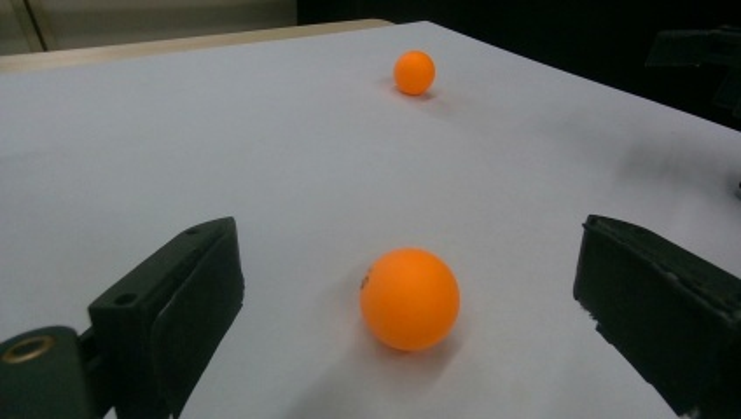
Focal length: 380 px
- Could you tell me the width of the orange ping-pong ball at (409,297)? In cm, please. Leave out the unit.
= 3.7
